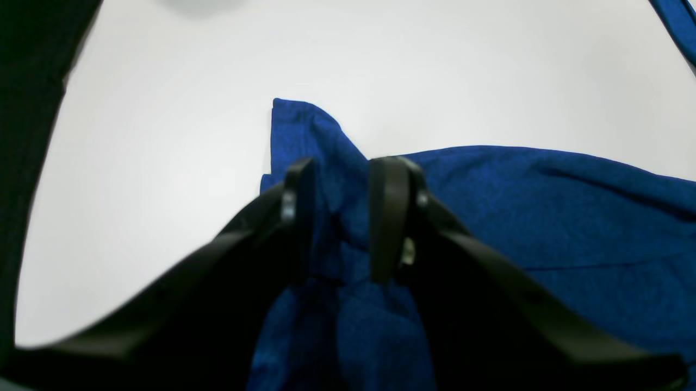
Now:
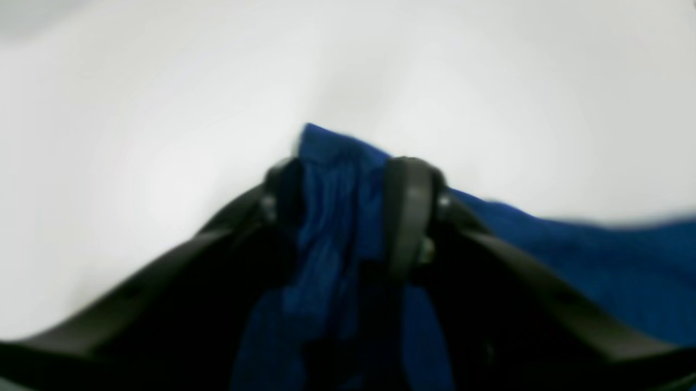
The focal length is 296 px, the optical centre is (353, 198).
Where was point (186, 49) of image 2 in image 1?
[296, 36]
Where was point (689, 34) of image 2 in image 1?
[648, 62]
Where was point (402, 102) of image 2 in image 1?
[424, 81]
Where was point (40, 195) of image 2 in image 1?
[207, 103]
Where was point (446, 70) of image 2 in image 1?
[456, 65]
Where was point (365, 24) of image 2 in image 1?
[405, 33]
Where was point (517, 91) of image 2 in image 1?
[505, 84]
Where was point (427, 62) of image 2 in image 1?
[443, 59]
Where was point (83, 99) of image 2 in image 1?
[236, 56]
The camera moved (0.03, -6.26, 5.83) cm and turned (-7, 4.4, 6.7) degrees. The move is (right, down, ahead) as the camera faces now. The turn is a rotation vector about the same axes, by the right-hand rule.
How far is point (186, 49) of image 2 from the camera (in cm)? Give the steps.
In image 1: (296, 36)
Lens distortion: small
Corrected for the turn = (296, 36) rotated by (7, -4.4, -6.7) degrees = (244, -9)
Disparity in x = 244 - 186 = 58 px
Pixels from centre = 244 - 353 = -109 px
Depth = (focal length · move right - pixels from centre · move ahead) / disparity = (296 · 0.03 - (-109) · 5.83) / 58 = (8.88 - (-635.47)) / 58 = 644.35 / 58 = 11.1 cm
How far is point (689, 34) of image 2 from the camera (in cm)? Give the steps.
In image 1: (648, 62)
Lens distortion: too large to triangulate
Depth by eye ≈ 16.6 cm
